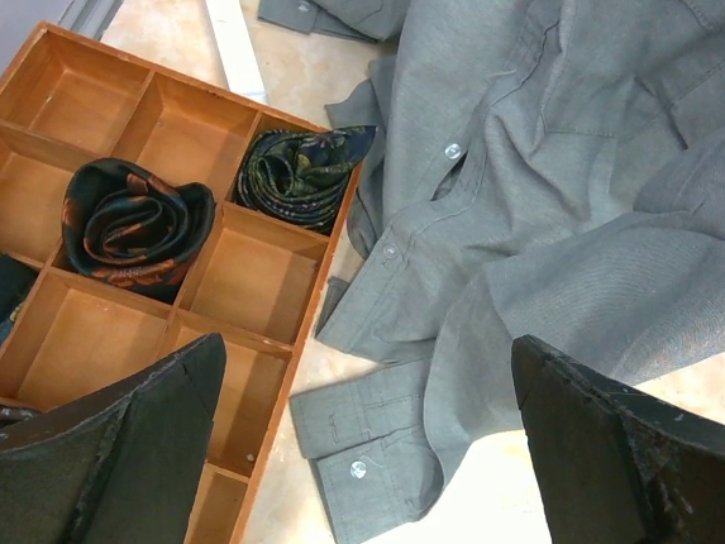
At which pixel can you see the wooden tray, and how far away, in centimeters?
(81, 346), 34 cm
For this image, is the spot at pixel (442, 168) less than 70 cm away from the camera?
yes
